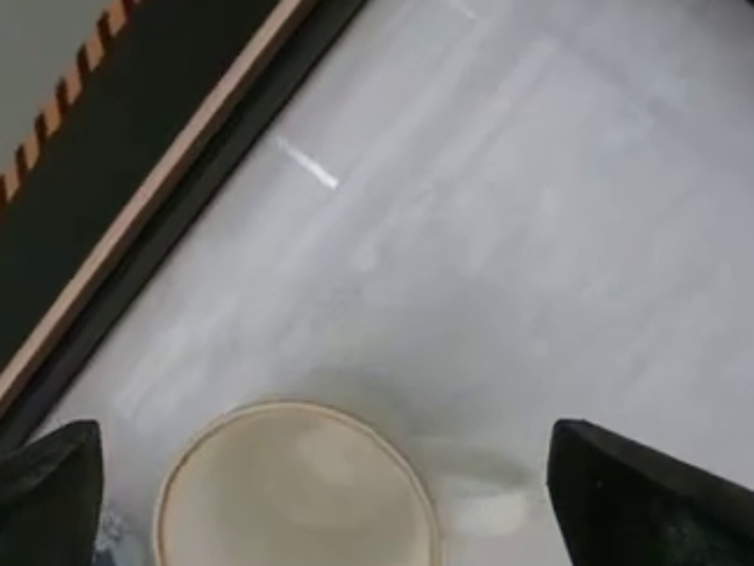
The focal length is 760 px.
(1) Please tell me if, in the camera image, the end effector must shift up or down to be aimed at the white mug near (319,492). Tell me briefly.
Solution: Go down to aim at the white mug near (319,492).
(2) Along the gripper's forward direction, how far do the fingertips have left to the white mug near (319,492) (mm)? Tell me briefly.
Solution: The white mug near (319,492): 215 millimetres.
